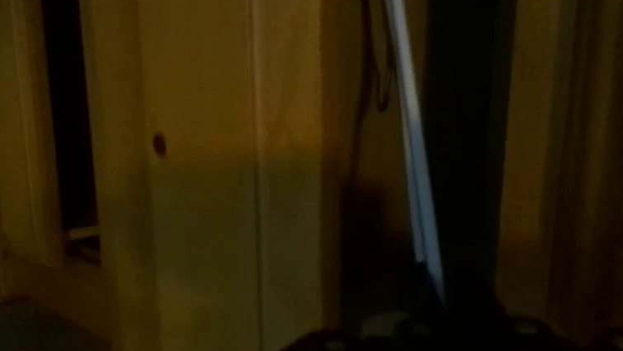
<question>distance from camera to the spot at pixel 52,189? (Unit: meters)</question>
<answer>About 0.588 meters</answer>
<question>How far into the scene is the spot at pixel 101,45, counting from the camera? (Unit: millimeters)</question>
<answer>About 279 millimeters</answer>
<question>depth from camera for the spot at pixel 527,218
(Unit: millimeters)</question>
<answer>About 295 millimeters</answer>
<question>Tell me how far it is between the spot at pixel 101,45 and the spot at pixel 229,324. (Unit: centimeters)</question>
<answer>About 13.7 centimeters</answer>
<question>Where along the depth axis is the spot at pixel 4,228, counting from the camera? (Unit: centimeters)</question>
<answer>About 63.9 centimeters</answer>
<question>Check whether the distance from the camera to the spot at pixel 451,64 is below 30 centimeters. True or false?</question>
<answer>False</answer>
